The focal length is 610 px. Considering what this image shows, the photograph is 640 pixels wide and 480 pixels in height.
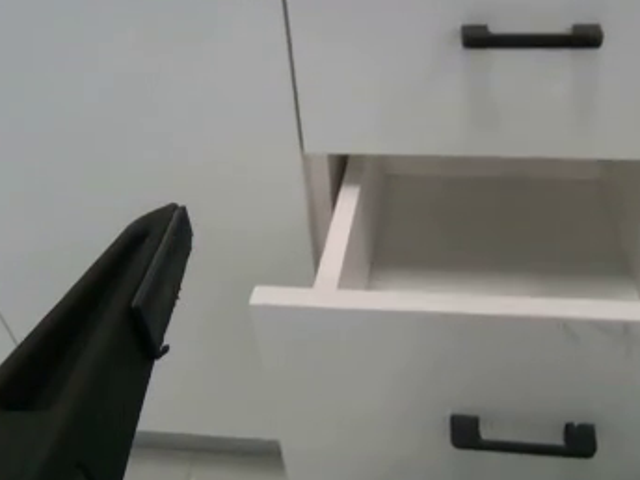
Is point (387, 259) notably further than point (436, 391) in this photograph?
Yes

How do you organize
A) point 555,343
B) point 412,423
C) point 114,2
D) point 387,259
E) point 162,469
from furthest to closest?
1. point 162,469
2. point 387,259
3. point 114,2
4. point 412,423
5. point 555,343

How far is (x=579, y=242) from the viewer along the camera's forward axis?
690mm

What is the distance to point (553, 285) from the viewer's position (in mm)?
645

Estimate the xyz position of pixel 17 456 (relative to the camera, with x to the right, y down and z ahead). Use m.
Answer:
(-0.036, 0.026, 0.076)

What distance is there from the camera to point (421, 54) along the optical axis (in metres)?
0.487

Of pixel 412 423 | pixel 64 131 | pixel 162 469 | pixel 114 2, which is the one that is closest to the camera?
pixel 412 423

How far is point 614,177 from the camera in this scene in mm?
715

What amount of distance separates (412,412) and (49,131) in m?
0.409

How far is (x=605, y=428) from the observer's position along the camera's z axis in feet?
1.360

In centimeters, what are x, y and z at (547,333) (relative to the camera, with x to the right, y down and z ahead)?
(14.5, 6.0, 37.7)

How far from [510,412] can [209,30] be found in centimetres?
37.3

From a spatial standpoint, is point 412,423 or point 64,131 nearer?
point 412,423

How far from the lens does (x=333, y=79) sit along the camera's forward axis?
0.511 metres

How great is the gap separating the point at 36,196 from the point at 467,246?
45.6 cm

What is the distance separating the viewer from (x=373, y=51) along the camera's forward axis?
49.2 centimetres

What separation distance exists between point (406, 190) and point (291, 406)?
0.390m

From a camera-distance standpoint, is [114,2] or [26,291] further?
[26,291]

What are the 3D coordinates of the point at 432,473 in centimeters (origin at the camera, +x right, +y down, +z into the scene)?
(9.0, 18.5, 47.4)

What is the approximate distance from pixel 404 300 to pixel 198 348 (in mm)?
385

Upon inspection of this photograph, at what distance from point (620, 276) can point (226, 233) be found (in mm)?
422

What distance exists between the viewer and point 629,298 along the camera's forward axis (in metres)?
0.615

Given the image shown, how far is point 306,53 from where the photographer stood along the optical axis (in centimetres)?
50.3
